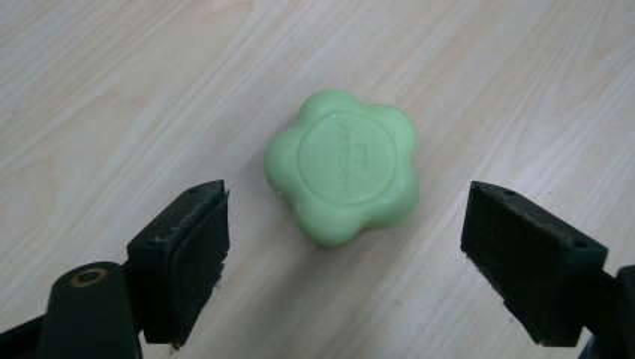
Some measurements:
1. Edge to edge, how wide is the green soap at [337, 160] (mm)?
That'd be about 58 millimetres.
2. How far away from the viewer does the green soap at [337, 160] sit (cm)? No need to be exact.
The green soap at [337, 160] sits about 13 centimetres away.
